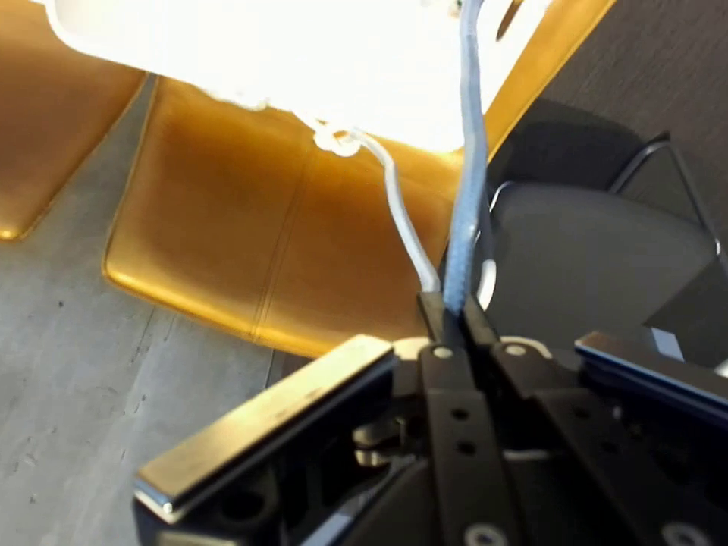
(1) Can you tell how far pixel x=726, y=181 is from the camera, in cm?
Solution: Roughly 153.3 cm.
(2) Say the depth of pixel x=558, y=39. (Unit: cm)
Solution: Maybe 58.2 cm.
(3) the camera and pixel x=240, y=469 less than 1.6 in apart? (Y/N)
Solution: N.
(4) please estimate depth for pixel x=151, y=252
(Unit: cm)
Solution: 57.1 cm.
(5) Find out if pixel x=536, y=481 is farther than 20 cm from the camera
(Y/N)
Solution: N.
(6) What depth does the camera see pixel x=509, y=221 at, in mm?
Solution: 1108 mm.
